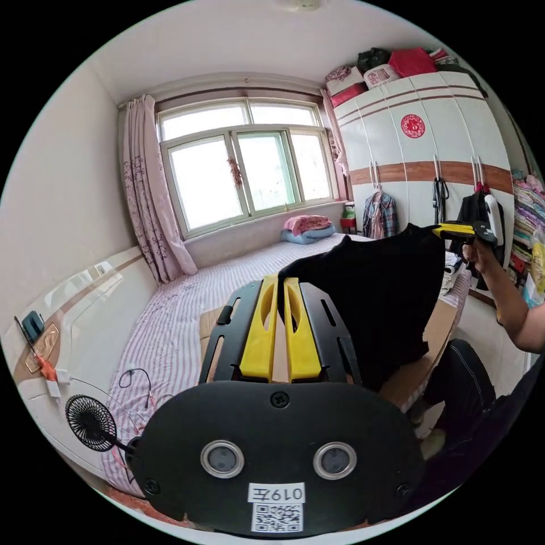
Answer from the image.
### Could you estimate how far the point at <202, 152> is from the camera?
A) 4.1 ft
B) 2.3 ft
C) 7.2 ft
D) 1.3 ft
C)

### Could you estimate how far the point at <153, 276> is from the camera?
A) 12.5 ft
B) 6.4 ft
B)

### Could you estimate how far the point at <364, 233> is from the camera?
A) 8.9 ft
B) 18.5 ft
A)

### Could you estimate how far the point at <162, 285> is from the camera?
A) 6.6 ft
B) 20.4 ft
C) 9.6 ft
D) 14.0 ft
A)

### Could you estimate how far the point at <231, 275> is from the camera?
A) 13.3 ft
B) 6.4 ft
B)

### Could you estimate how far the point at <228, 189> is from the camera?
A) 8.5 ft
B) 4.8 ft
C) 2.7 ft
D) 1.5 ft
A)

